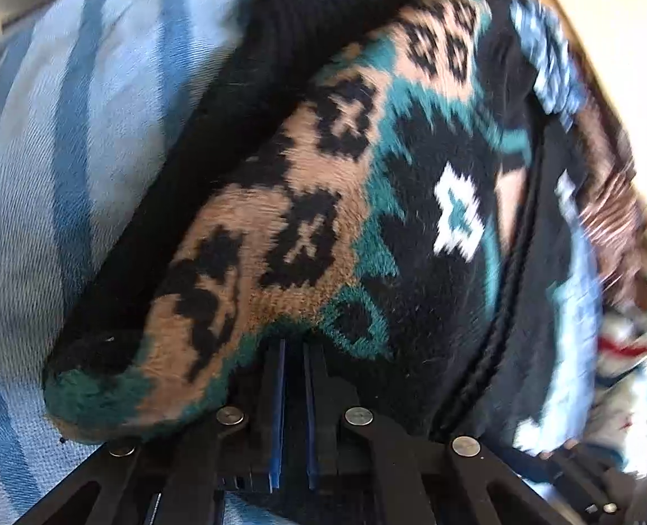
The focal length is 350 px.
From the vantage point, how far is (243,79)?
12.8 cm

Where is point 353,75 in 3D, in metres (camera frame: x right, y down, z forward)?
(0.014, -0.079, 0.130)

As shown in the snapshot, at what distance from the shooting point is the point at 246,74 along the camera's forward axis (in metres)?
0.128

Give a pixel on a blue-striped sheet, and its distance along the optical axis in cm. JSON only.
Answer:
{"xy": [17, 212], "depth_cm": 8.4}

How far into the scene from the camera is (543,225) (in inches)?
11.99

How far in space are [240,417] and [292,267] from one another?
0.055m

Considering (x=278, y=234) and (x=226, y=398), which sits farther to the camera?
(x=278, y=234)

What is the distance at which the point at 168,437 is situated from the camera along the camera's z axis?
0.236 feet

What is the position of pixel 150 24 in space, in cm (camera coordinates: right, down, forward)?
(-7.7, -11.0, 11.6)

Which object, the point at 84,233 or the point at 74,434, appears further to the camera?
the point at 84,233

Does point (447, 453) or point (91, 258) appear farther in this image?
point (91, 258)

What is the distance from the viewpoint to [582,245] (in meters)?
0.449

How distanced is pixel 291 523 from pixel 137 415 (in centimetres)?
8.1

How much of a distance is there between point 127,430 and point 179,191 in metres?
0.080

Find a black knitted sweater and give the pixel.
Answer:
(415,224)

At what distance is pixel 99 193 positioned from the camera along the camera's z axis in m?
0.099

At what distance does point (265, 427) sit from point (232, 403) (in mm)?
15

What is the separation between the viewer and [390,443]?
2.80 inches

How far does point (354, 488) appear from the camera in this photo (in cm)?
6.8
